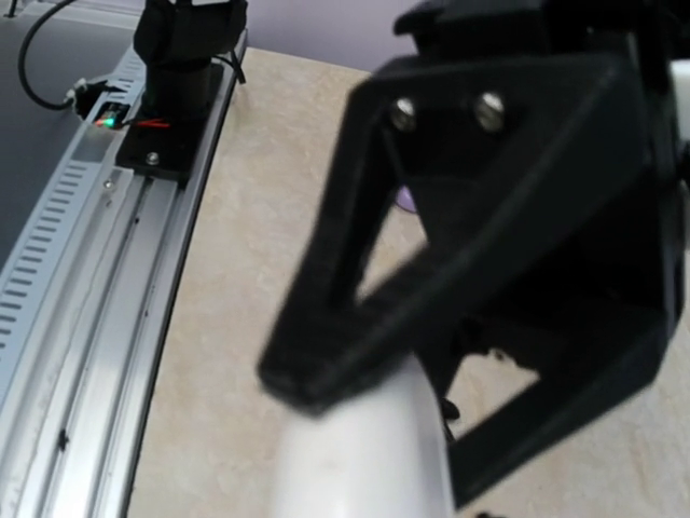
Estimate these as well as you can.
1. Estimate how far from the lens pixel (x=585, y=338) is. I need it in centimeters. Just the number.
12.3
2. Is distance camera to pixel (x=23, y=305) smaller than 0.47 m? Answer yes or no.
Yes
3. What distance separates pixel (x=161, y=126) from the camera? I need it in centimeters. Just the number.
50.3
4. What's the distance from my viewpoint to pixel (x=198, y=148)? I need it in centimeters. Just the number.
50.6
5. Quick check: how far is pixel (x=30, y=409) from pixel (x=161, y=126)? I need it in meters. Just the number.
0.292
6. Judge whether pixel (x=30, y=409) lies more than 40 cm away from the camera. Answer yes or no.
No
